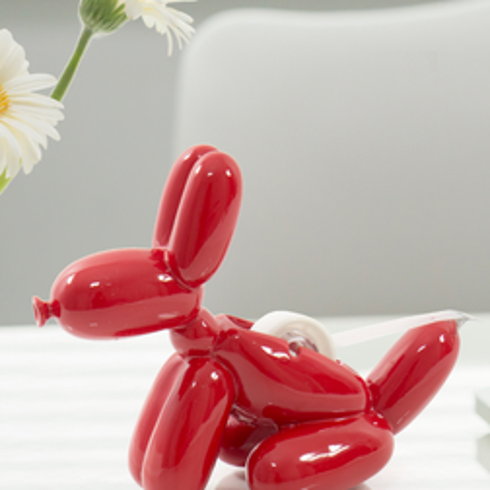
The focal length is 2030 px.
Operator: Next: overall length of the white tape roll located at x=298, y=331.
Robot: 1.5 inches
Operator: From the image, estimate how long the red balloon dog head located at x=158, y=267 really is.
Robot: 4.1 inches
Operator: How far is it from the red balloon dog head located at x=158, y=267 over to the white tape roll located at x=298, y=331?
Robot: 3.9 inches
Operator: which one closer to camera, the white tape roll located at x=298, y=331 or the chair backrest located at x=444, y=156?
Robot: The white tape roll
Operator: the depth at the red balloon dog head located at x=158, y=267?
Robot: 36.9 inches
